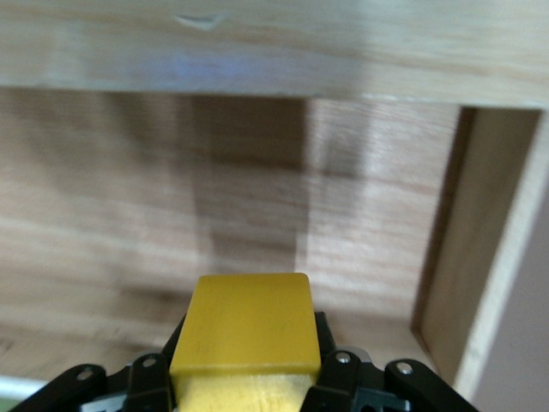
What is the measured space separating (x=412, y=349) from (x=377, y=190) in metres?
0.100

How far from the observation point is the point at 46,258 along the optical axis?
0.227 m

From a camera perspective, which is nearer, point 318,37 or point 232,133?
point 318,37

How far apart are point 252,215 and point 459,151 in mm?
121

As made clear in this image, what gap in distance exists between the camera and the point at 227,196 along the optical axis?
0.200 metres

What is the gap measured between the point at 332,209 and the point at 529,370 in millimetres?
179

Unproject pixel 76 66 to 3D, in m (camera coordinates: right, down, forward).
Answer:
(-0.071, -0.050, 0.116)

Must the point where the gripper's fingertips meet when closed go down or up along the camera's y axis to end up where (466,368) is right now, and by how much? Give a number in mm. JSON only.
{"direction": "down", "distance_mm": 21}

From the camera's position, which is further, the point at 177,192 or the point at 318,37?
the point at 177,192

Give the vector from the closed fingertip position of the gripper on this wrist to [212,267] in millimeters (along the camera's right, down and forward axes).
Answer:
(-31, -21, 53)

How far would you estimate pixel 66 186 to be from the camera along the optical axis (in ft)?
0.684

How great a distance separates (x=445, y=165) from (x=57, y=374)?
0.238 meters

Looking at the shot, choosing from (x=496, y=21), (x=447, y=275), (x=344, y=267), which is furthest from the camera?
(x=344, y=267)

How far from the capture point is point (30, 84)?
0.390ft

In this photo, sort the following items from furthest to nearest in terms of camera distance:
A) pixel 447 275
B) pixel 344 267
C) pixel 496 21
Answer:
pixel 344 267
pixel 447 275
pixel 496 21

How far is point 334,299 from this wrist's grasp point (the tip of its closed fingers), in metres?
0.071

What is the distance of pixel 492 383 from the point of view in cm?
22.9

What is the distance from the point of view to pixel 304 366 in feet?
0.355

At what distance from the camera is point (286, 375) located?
108 millimetres

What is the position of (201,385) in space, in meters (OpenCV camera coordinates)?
(-0.025, 0.059, 0.109)

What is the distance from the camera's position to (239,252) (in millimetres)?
212

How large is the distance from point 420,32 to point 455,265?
0.405ft

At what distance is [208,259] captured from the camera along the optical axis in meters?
0.215

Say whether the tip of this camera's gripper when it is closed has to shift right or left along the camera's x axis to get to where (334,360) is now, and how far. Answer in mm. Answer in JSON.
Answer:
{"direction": "right", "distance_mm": 30}

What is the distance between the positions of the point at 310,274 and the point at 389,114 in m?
0.106

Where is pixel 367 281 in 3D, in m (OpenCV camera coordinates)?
(0.057, 0.046, 0.209)
